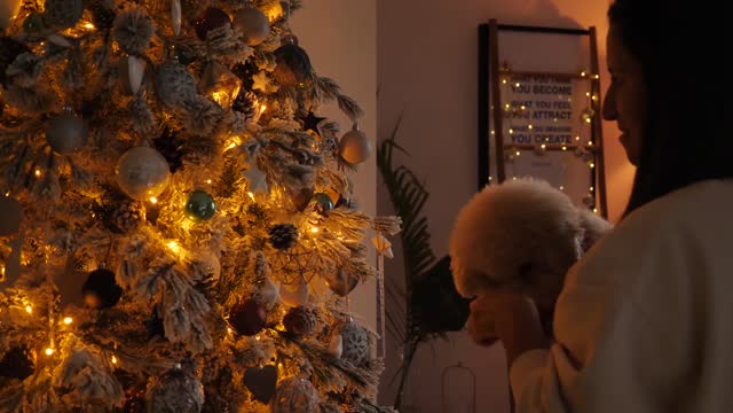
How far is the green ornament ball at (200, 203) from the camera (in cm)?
140.4
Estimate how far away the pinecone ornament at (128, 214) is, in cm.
137.9
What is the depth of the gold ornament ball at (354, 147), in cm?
174.9
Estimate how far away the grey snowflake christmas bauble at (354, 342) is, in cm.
165.2
